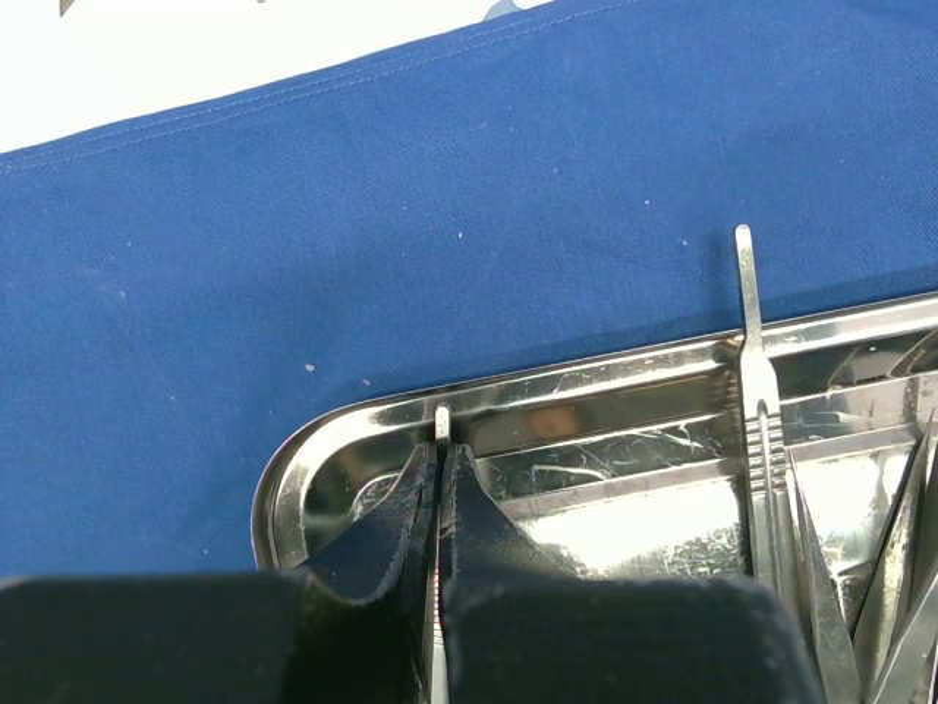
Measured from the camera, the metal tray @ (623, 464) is 15 cm away.
